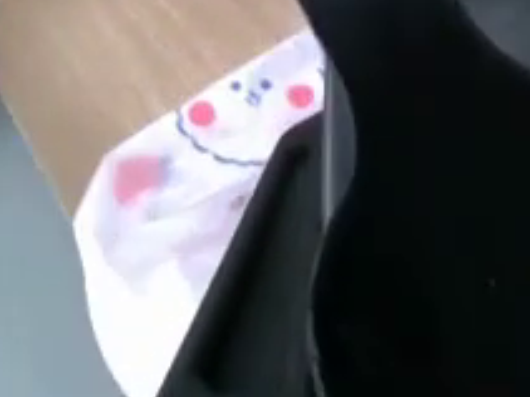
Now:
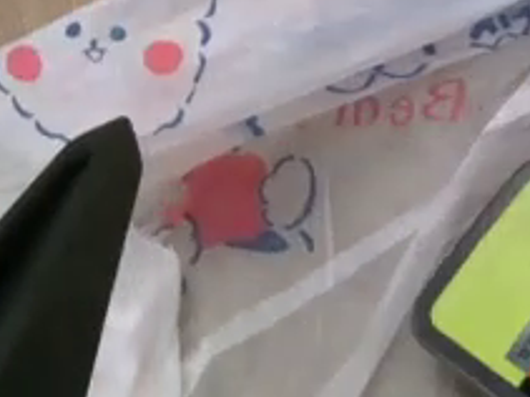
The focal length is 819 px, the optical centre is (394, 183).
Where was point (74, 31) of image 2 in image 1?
[235, 86]
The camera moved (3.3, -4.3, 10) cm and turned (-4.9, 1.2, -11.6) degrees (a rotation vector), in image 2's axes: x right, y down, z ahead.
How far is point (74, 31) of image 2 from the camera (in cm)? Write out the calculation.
Match in image 1: (235, 86)
Lens distortion: small
Without the rotation = (235, 86) rotated by (4.9, -1.2, 11.6) degrees = (245, -19)
Shift in x = 245 - 74 = 171 px
Pixels from centre = 245 - 394 = -149 px
Depth = (focal length * move right - pixels from centre * move ahead) / shift = (819 * 3.3 - (-149) * 10) / 171 = (2702.7 - (-1490)) / 171 = 4192.7 / 171 = 24.5 cm
